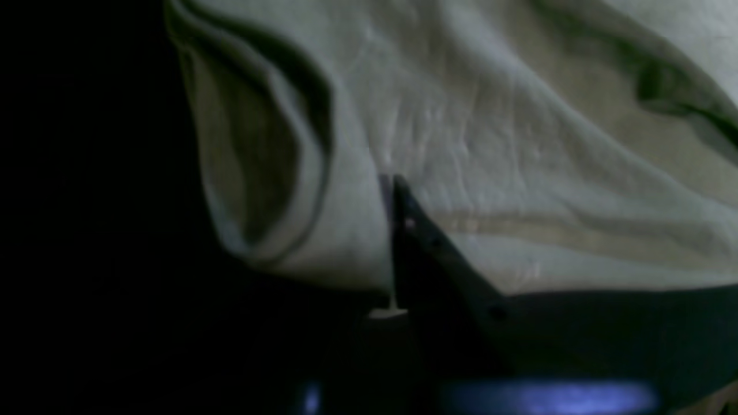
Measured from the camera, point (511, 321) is 0.059 m away.
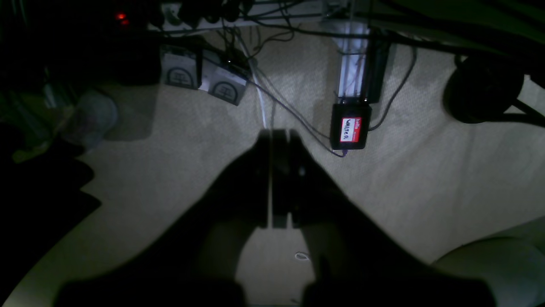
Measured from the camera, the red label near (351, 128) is 0.573 m away.
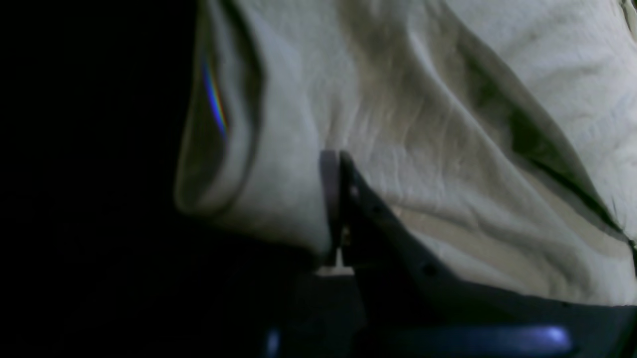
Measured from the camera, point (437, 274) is 0.060 m away.
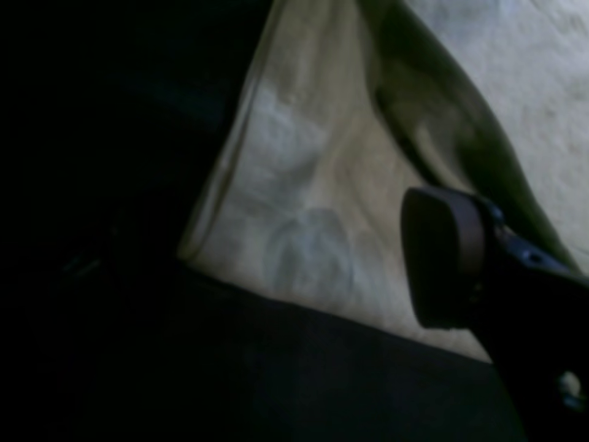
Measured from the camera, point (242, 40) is 0.128 m away.
